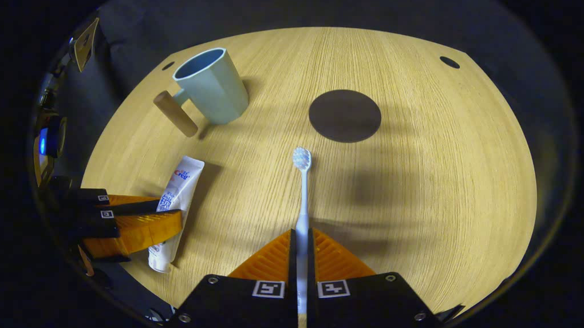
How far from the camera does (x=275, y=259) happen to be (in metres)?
0.101

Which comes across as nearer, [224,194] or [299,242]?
[299,242]

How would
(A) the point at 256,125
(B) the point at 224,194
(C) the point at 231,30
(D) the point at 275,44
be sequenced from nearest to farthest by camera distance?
(B) the point at 224,194 → (A) the point at 256,125 → (D) the point at 275,44 → (C) the point at 231,30

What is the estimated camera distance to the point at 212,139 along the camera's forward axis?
232 mm

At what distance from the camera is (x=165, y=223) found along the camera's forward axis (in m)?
0.131

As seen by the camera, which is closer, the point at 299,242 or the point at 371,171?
the point at 299,242

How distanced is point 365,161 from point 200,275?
236mm

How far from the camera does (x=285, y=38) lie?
1.226 feet

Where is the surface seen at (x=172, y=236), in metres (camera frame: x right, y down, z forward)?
(-0.118, 0.082, 0.138)

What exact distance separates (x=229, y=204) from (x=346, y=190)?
123 mm

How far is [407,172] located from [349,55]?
28.5 centimetres

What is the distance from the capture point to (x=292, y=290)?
7.1 centimetres

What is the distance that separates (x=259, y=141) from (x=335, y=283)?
0.616ft

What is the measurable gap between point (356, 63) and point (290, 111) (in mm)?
183

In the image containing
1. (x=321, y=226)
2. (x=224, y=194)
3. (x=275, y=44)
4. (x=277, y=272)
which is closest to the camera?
(x=277, y=272)

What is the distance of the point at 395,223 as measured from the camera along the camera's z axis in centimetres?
14.9

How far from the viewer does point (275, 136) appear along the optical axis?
216 millimetres

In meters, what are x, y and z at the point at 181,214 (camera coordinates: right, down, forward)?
(-0.114, 0.061, 0.157)

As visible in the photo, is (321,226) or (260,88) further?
(260,88)

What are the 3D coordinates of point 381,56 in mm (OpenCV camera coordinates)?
(185, -252, 285)

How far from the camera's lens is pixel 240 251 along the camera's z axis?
6.27 inches

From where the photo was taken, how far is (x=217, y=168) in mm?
208

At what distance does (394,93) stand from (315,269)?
0.277 metres
